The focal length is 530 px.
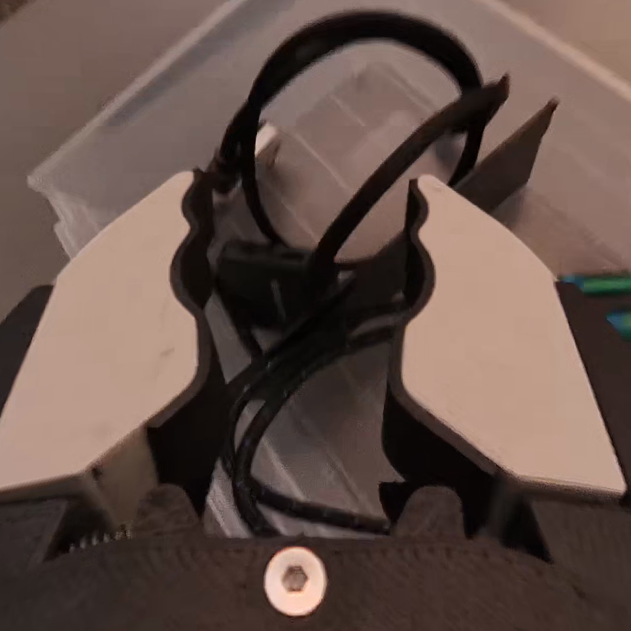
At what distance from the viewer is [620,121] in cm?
19.2

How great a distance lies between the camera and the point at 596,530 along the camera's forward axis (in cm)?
6.4

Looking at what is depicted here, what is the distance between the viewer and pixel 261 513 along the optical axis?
214mm

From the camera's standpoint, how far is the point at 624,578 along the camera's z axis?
6.0 cm

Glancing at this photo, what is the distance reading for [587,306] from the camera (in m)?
0.088

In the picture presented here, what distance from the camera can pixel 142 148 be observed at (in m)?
0.274

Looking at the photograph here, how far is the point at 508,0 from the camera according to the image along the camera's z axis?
30.1 cm

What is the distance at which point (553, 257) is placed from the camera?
0.274 meters
